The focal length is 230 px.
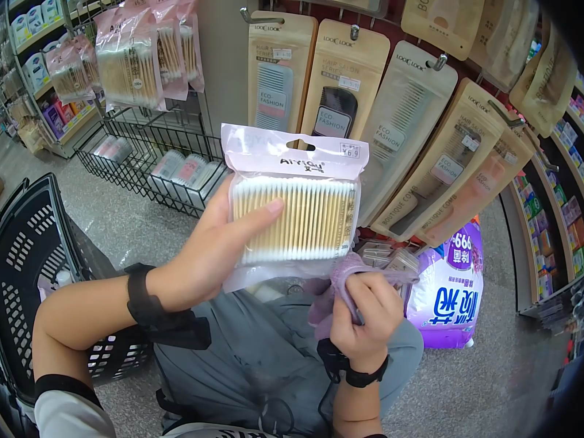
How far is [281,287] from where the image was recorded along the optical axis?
2.039 feet

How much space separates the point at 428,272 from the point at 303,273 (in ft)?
1.541

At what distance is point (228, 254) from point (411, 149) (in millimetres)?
225

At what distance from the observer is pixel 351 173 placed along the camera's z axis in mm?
212

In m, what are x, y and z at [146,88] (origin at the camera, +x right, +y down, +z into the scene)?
(-0.155, -0.144, 0.176)

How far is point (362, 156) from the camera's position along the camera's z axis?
0.223 m

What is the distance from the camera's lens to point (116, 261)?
23.28 inches

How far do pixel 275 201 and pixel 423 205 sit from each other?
9.02 inches

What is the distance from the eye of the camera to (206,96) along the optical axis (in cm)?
29.1

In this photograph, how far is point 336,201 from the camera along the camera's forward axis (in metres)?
0.207

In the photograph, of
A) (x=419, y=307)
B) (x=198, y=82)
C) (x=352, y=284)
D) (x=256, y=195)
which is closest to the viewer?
(x=256, y=195)

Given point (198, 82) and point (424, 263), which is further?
point (424, 263)

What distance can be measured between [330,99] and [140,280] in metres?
0.276

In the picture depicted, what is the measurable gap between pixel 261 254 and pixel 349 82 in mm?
187

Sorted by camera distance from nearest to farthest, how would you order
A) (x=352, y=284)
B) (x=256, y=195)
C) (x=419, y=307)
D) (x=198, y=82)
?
1. (x=256, y=195)
2. (x=352, y=284)
3. (x=198, y=82)
4. (x=419, y=307)

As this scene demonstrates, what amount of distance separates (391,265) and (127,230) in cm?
83.7

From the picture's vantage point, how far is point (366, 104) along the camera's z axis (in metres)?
0.200

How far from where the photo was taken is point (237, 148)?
0.614ft

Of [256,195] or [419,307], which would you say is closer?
[256,195]

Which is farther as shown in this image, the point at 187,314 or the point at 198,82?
the point at 198,82

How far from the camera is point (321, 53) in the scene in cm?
17.6

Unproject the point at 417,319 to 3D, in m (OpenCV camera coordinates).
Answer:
(0.341, 0.266, 0.489)

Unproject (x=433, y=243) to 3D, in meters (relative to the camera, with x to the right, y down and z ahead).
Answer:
(0.268, 0.045, 0.360)
